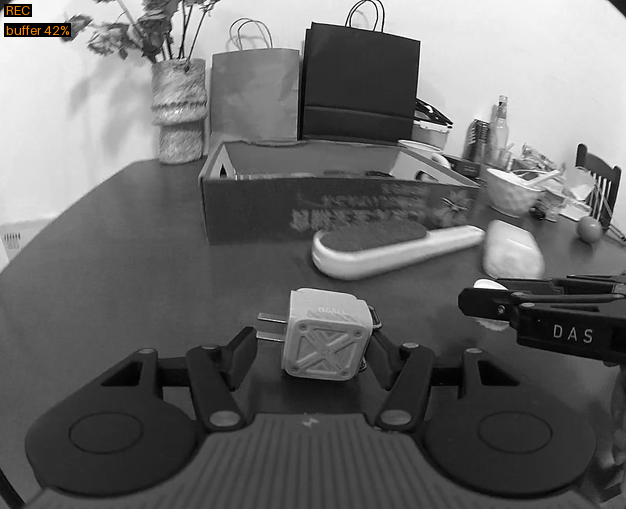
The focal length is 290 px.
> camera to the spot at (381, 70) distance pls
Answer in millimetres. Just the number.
519
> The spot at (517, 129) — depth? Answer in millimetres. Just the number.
703
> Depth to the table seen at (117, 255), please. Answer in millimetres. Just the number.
256
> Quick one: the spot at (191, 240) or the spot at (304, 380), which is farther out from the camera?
spot at (191, 240)
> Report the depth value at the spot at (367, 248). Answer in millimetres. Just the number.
247
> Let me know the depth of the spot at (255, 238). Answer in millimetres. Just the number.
294
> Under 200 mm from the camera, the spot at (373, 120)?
no
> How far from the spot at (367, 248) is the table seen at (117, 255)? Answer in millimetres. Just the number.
249
